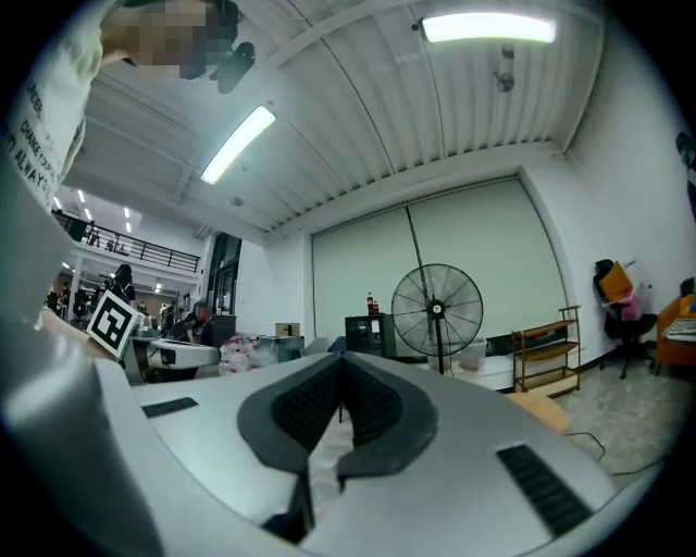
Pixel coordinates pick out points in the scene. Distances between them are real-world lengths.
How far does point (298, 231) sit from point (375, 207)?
1.465 m

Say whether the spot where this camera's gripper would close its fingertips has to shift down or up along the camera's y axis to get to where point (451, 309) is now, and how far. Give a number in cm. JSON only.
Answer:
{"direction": "down", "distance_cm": 23.7}

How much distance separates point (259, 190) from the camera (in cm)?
218.5

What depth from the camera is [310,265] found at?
112.53 inches

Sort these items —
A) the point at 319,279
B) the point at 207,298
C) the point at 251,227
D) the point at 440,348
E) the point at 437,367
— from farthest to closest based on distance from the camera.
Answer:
the point at 207,298
the point at 251,227
the point at 319,279
the point at 437,367
the point at 440,348

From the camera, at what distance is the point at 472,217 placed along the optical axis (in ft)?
5.769

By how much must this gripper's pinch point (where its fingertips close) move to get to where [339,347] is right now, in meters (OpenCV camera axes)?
(-0.058, 0.840, 1.794)

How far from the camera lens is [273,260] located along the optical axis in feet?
10.400

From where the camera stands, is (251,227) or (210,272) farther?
(210,272)

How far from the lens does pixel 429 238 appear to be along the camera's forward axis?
2010mm

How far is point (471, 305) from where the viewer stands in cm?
107.2

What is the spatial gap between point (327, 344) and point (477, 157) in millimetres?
3306

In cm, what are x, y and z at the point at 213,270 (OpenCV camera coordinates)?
(-534.1, -16.2, 563.6)

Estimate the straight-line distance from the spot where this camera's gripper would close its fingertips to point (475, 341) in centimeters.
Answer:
189.7

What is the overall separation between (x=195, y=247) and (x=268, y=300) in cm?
647.4

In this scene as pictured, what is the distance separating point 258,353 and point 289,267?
60.11 inches

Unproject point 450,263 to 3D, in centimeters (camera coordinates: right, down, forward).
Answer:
(130.0, -13.0, 181.8)

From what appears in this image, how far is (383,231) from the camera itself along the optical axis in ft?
7.707

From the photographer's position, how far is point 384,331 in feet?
4.456

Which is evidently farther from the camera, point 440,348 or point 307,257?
point 307,257

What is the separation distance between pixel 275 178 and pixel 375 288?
6.869 feet

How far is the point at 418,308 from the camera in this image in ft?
4.579

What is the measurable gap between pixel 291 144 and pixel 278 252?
6.696ft

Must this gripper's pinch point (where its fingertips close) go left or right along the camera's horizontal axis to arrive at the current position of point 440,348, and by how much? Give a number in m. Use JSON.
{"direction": "right", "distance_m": 0.820}

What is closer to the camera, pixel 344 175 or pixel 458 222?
pixel 458 222

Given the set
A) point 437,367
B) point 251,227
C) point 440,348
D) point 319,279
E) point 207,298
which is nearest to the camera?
point 440,348

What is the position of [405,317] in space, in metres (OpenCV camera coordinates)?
(0.551, 0.394, 1.435)
